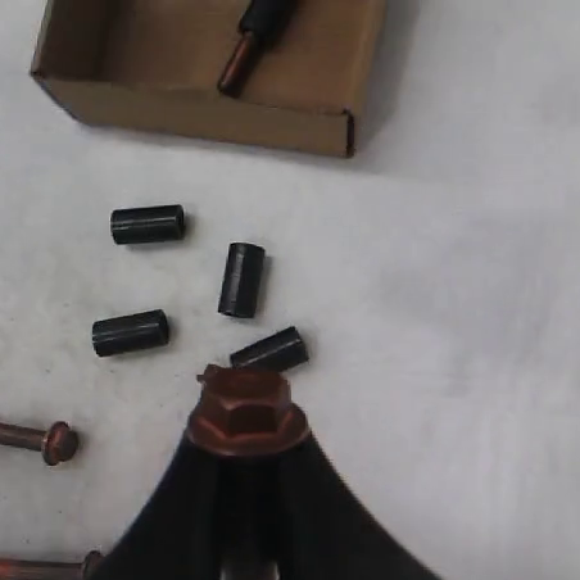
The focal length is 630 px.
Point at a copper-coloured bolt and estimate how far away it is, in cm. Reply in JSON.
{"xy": [245, 416], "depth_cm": 10.0}
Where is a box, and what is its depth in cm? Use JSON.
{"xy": [121, 63], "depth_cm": 32.4}
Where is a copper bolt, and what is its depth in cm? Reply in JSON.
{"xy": [58, 443], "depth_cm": 29.1}
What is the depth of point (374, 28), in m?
0.271
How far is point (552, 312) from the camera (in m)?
0.279
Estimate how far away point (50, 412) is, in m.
0.308
